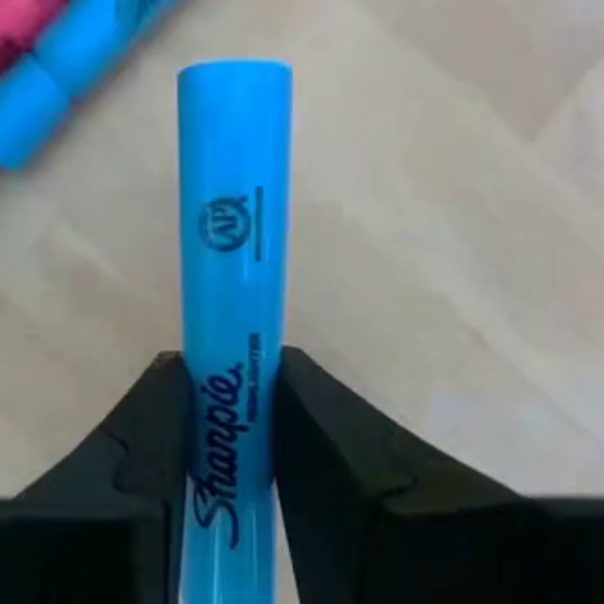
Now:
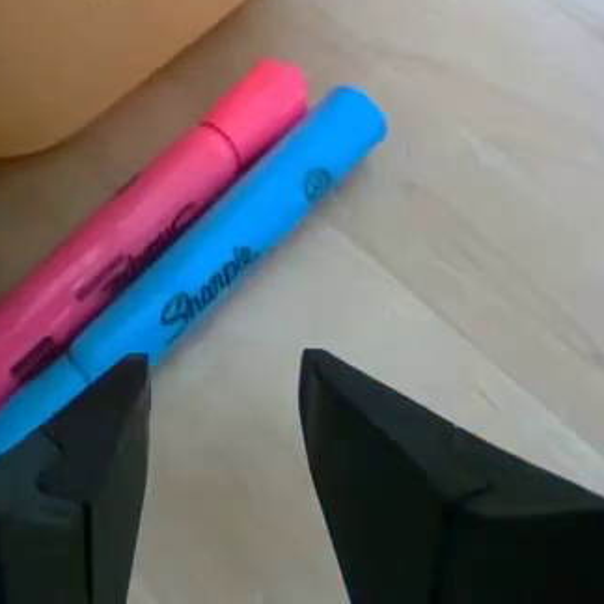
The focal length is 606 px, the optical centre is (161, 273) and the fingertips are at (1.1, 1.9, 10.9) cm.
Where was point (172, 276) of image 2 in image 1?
out of view
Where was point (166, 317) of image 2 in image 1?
[120, 13]
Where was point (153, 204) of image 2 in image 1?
out of view
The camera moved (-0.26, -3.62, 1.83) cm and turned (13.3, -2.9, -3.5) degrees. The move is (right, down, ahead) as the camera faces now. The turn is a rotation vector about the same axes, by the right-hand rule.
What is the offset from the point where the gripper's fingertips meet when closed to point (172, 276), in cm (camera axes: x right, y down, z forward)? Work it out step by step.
Match in image 1: out of view, so can't triangulate
Estimated depth ≈ 13.9 cm
Right of the camera = (x - centre x) * depth / focal length = (172 - 161) * 13.9 / 606 = 0.3 cm
Down from the camera = (y - centre y) * depth / focal length = (276 - 273) * 13.9 / 606 = 0.1 cm
Offset = (right, down, depth) - fingertips = (0.3, 0.1, 13.9) - (1.1, 1.9, 10.9) = (-0.8, -1.8, 3.0) cm
Would the fingertips close on that exact spot? no
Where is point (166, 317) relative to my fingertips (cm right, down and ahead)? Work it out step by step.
Match in image 1: (120, 13)
Lens distortion: small
With the camera's turn undone = (120, 13) rotated by (-13.3, 2.9, 3.5) degrees = (163, 166)
Disparity in y = 166 - 317 = -151 px
Pixels from centre = 166 - 273 = -107 px
Depth = (focal length * move down - pixels from centre * move ahead) / disparity = (606 * (-3.62) - (-107) * 1.83) / (-151) = (-2193.72 - (-195.81)) / (-151) = -1997.91 / (-151) = 13.2 cm
Right of the camera = (x - centre x) * depth / focal length = (166 - 161) * 13.2 / 606 = 0.1 cm
Down from the camera = (y - centre y) * depth / focal length = (317 - 273) * 13.2 / 606 = 1.0 cm
Offset = (right, down, depth) - fingertips = (0.1, 1.0, 13.2) - (1.1, 1.9, 10.9) = (-1.0, -0.9, 2.3) cm
Would the fingertips close on that exact spot? no
